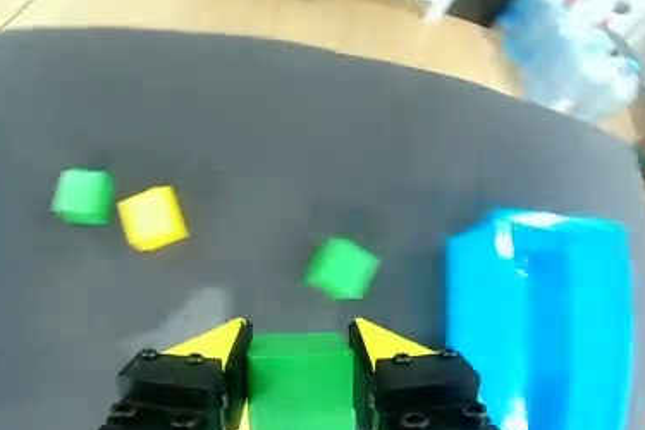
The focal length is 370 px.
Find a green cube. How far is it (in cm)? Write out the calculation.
Location: (341, 269)
Endpoints: (317, 254), (368, 285)
Span in pixels = √((368 − 317)² + (285 − 254)²) = 60 px
True span ≈ 3.9 cm
Depth = focal length × true span ÷ span in pixels = 370 × 3.9 ÷ 60 = 24.1 cm
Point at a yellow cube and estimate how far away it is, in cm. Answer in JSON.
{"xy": [150, 214], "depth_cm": 21.3}
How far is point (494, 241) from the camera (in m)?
0.209
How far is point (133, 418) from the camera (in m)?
0.067
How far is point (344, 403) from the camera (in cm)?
10.6
